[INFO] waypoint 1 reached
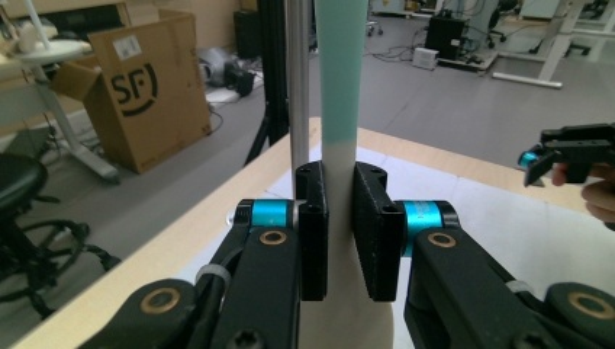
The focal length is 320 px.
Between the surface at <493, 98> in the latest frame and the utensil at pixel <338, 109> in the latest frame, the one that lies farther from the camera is the surface at <493, 98> in the latest frame.
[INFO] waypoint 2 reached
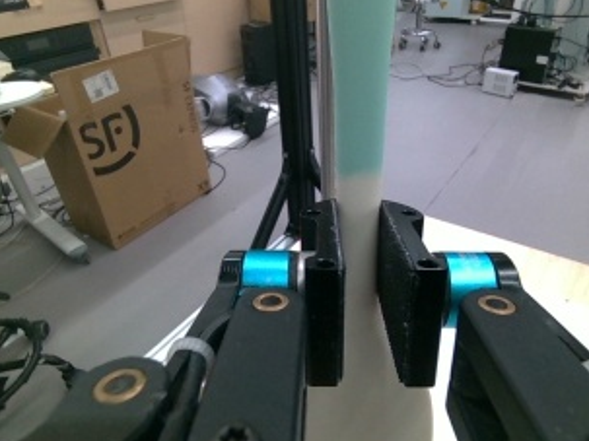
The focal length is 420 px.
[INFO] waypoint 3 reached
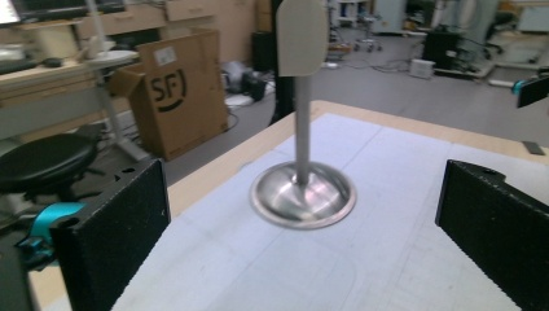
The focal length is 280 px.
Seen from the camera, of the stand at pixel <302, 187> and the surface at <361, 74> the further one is the surface at <361, 74>.
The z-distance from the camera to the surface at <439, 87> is 2.59 m.
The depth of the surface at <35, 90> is 1.52 m.
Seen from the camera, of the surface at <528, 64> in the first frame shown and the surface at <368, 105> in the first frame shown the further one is the surface at <528, 64> in the first frame shown.
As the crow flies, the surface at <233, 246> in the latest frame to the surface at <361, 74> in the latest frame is 3.07 m.
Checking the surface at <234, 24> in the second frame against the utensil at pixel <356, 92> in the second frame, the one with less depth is the utensil at pixel <356, 92> in the second frame.
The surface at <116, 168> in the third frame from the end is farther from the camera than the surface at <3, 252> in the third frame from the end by 0.61 m.
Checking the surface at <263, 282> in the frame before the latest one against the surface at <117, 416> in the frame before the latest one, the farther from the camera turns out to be the surface at <263, 282> in the frame before the latest one.
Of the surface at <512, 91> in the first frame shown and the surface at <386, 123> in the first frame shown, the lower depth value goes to the surface at <386, 123> in the first frame shown.
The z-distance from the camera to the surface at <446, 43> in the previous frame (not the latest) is 4.05 m.
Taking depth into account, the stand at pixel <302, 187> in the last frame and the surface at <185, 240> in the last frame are 0.17 m apart.
